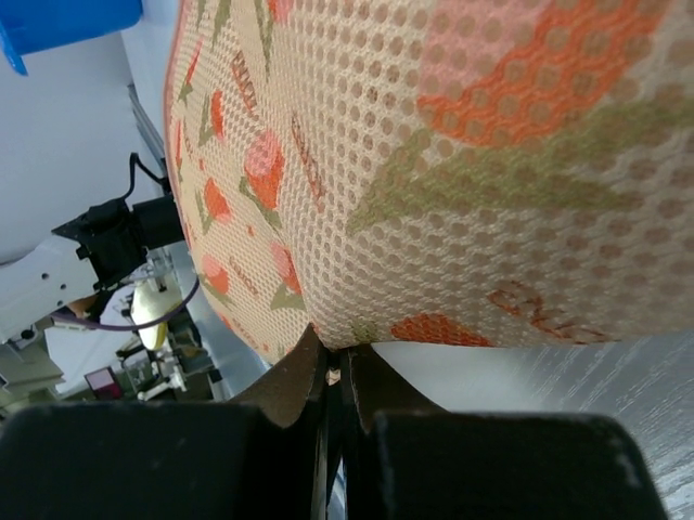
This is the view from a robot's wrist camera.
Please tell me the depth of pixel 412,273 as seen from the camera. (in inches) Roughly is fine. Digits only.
3
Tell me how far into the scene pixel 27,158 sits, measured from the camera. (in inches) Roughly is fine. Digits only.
28
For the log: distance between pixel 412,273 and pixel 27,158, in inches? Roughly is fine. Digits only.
33
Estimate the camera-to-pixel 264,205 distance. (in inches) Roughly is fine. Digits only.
5
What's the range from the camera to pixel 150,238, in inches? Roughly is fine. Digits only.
21
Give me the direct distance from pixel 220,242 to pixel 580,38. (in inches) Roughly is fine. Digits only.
6
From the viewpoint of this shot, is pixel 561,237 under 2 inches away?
no
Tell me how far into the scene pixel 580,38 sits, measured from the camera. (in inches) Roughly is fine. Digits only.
2
